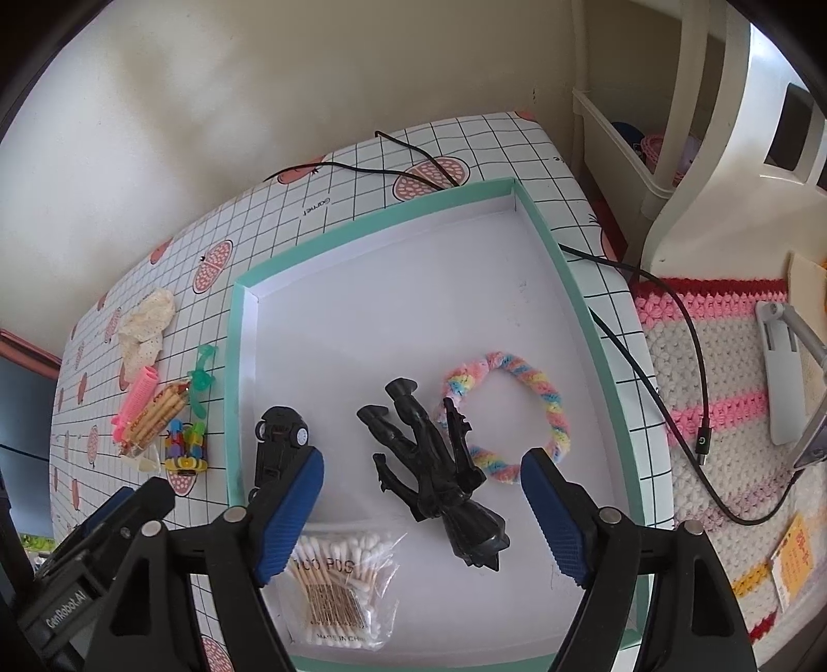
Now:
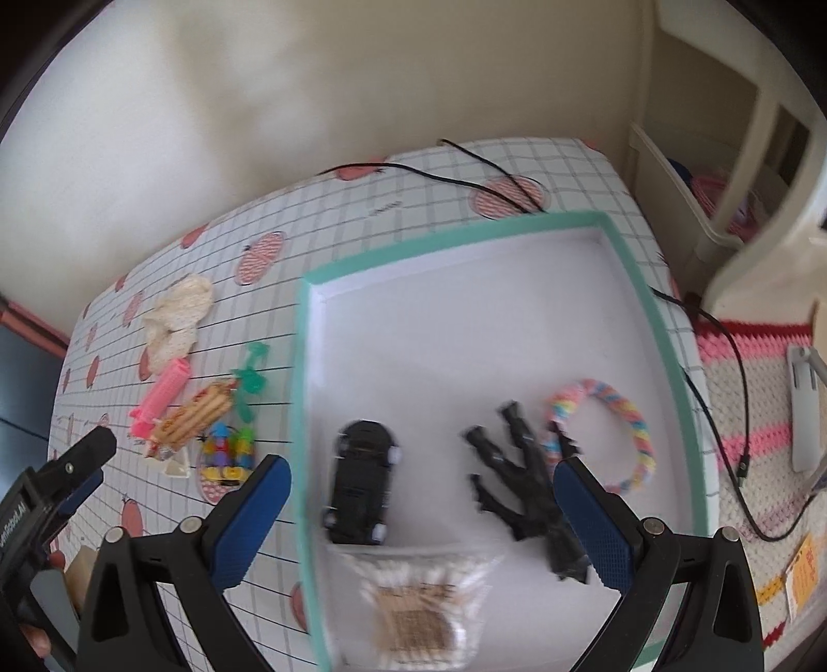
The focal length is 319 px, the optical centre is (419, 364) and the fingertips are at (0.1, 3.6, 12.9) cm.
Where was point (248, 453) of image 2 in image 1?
[199, 444]
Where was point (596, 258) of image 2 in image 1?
[512, 226]
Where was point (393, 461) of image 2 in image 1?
[301, 442]
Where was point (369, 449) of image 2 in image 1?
[282, 433]
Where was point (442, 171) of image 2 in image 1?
[371, 163]
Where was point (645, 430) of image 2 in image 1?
[558, 403]
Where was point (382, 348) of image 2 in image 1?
[302, 339]
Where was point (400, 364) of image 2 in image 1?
[316, 351]
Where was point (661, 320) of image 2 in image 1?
[572, 283]
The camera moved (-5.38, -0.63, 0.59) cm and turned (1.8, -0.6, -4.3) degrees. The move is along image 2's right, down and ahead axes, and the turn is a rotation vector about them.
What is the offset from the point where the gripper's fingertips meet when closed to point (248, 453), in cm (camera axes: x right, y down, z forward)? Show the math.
Match in image 1: (199, 444)
Lens distortion: too large to triangulate
Estimated depth ≈ 19.2 cm
Right of the camera ≈ -11.9 cm
Down from the camera ≈ 6.2 cm
From the fingertips = (right, down, depth) − fingertips = (-11.9, 6.2, 19.2) − (0.1, 3.6, 12.9) = (-12.0, 2.6, 6.3) cm
Between the fingers? no
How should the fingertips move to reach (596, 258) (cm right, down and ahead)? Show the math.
Match in image 1: (512, 226)
Lens distortion: too large to triangulate
Estimated depth ≈ 19.2 cm
Right of the camera ≈ 12.6 cm
Down from the camera ≈ -7.5 cm
From the fingertips = (right, down, depth) − fingertips = (12.6, -7.5, 19.2) − (0.1, 3.6, 12.9) = (12.5, -11.1, 6.3) cm
Between the fingers? no
